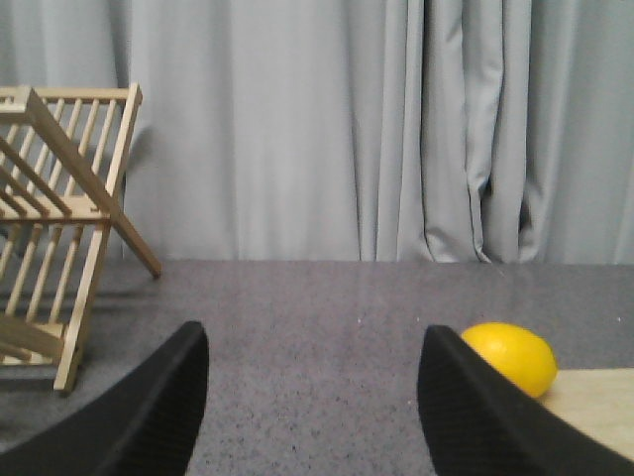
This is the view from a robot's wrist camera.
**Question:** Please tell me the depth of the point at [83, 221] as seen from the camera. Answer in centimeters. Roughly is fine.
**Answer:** Approximately 52 cm.

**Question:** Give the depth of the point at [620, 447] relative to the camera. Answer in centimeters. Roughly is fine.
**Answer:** That's 37 cm.

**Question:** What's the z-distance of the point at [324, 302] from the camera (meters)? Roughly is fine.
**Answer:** I'd estimate 0.64 m.

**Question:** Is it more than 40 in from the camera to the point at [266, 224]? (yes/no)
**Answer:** no

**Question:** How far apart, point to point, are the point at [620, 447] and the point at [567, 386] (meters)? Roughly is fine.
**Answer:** approx 0.08 m

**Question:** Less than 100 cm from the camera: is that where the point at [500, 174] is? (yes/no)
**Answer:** yes

